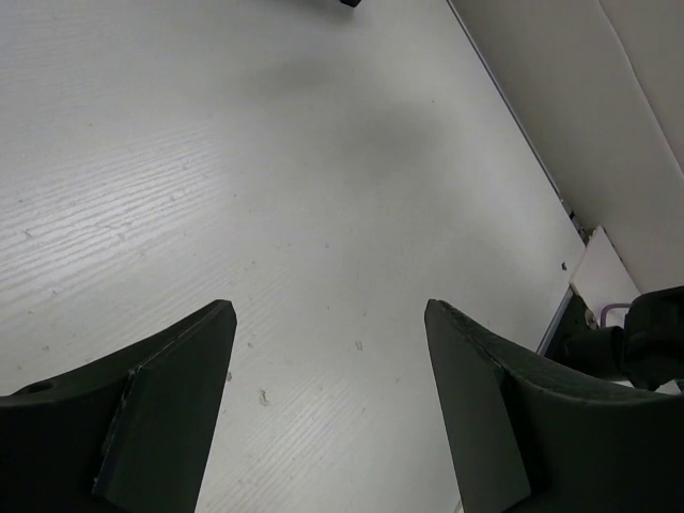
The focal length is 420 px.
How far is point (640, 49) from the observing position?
55.2 cm

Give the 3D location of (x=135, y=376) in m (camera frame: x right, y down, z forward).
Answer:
(-0.041, 0.022, 0.081)

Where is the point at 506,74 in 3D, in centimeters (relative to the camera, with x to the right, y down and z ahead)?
(25.8, -30.1, 66.4)

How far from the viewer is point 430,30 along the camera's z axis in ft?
1.795

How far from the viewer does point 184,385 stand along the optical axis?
10.4cm

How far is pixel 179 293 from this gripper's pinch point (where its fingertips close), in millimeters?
146

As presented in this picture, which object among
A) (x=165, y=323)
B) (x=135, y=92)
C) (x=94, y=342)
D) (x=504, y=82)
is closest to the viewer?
(x=94, y=342)

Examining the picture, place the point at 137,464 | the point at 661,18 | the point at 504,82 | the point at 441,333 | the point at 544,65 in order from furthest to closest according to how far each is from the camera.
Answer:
1. the point at 504,82
2. the point at 544,65
3. the point at 661,18
4. the point at 441,333
5. the point at 137,464

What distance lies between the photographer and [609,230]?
2.269ft

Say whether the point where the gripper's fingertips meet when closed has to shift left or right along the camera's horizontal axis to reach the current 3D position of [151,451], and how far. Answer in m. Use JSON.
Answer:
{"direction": "left", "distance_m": 0.034}

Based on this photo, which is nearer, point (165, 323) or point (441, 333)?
point (441, 333)

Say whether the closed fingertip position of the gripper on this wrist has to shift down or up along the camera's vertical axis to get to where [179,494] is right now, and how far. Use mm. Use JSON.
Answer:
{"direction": "down", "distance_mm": 40}

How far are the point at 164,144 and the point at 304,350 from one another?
17.1 cm

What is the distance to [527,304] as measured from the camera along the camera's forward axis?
19.52 inches

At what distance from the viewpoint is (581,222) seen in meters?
0.707

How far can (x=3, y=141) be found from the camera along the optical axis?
0.738 ft

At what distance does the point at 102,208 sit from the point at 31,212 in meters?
0.034

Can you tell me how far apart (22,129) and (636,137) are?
0.720 meters

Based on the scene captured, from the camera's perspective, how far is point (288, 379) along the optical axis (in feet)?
0.937

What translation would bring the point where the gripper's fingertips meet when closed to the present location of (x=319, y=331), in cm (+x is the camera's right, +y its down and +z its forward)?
(-1.4, 3.5, 16.2)

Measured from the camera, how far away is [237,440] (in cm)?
25.4

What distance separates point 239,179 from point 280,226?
1.79 inches

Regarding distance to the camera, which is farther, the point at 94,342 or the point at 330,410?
the point at 330,410

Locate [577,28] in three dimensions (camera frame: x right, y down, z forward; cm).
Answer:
(32.6, -32.8, 58.0)

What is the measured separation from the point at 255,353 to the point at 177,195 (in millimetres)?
117

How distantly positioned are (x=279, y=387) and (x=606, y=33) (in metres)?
0.632

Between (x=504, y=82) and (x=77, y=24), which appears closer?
(x=77, y=24)
